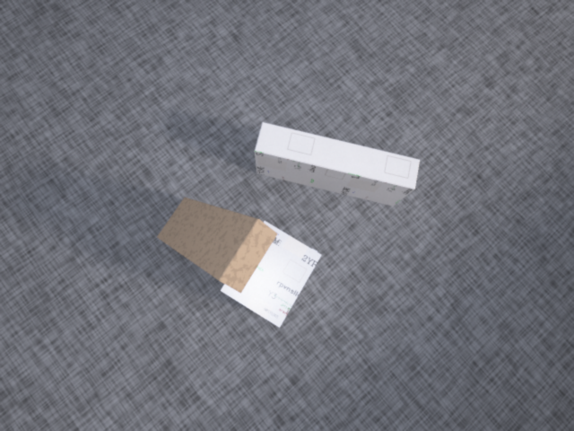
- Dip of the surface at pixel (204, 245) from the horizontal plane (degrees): 53
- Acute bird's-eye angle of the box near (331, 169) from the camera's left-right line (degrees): 13
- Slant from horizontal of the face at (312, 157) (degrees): 0
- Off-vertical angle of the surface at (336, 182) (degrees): 0
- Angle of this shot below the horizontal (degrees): 77
